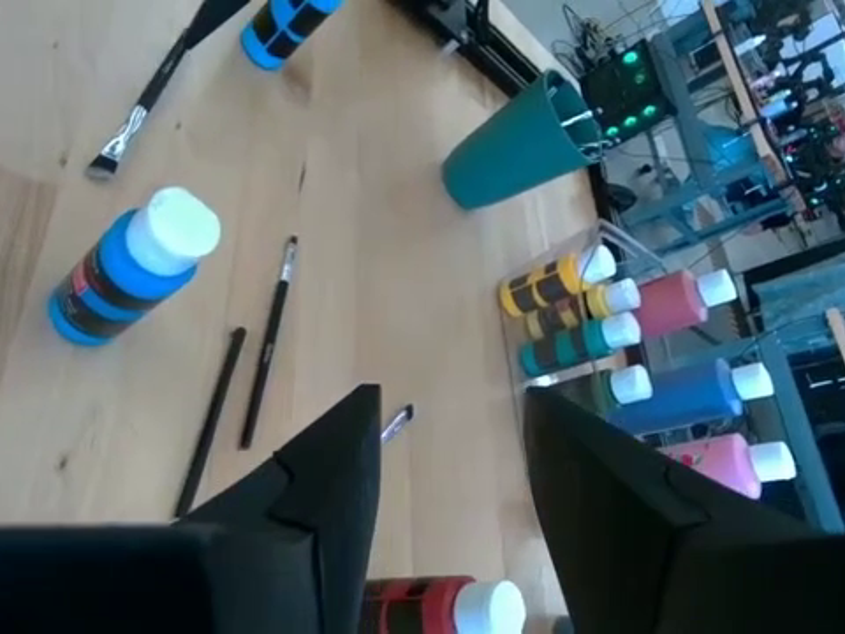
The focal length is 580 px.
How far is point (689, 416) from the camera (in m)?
0.480
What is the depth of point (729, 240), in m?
3.881
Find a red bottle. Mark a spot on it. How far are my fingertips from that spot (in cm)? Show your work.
Where the fingertips would meet: pixel (462, 411), depth ≈ 10.9 cm
Red bottle: pixel (680, 296), depth ≈ 48.7 cm
Ahead = object depth - fingertip depth = 48.7 - 10.9 = 37.8 cm
Right of the fingertips ≈ 22.3 cm
Down from the fingertips ≈ -3.3 cm
Distance = √(ahead² + right² + down²) = √(37.8² + 22.3² + (-3.3)²) = 44.0 cm
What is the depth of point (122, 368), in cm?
26.8
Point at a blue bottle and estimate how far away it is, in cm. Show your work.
Pixel: (136, 266)
Edges: (102, 238), (163, 299)
Span in pixels = √((163 - 102)² + (299 - 238)²) = 86 px
Physical span ≈ 3.1 cm
Depth = focal length · physical span / span in pixels = 580 · 3.1 / 86 = 20.9 cm
